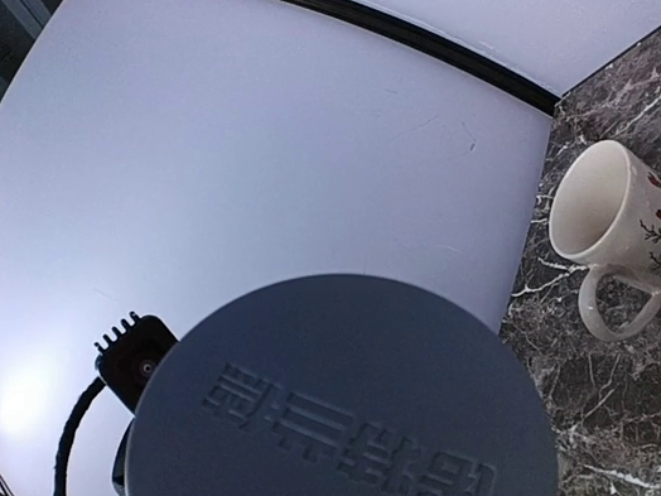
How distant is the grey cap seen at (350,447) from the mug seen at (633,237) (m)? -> ~0.259 m
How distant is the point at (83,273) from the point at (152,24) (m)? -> ~0.437 m
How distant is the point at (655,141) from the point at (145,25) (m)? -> ~0.779 m
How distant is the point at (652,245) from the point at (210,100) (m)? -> ~0.619 m
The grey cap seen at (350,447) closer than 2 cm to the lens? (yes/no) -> no
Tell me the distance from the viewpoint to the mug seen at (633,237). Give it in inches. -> About 9.0 in from the camera.
